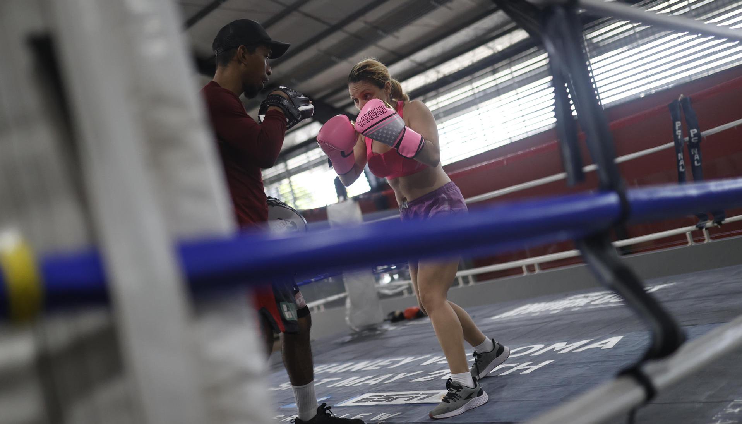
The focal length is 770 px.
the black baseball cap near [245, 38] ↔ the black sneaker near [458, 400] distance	1.63 meters.
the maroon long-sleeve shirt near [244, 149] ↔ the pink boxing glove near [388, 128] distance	0.67 meters.
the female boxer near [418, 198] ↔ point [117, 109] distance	2.18 meters.
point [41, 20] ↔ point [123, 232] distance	0.40 meters.
